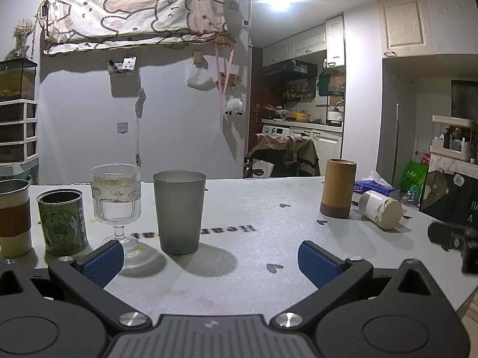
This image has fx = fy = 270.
distance from the brown-sleeved cup at 7,204 to the brown cup at 340,171:
59 cm
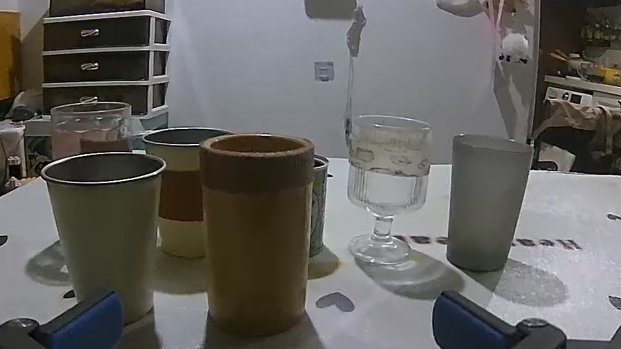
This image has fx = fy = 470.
distance from the brown-sleeved cup at 255,178 to the grey tumbler at 490,172:
21 cm
